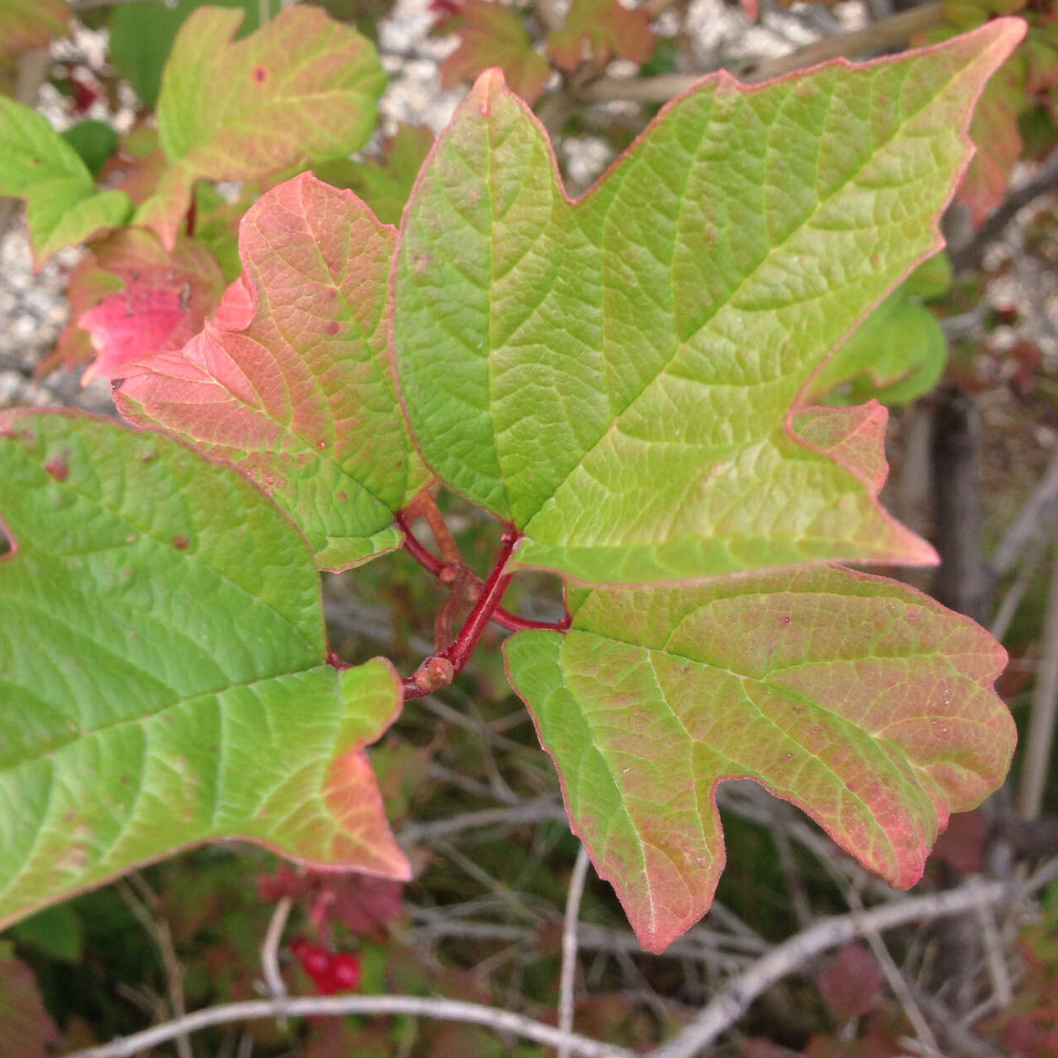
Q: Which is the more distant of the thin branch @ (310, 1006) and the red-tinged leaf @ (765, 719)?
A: the thin branch
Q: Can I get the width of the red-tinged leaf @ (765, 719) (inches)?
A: 2.1 inches
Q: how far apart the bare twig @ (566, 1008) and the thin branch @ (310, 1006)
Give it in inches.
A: 2.2 inches
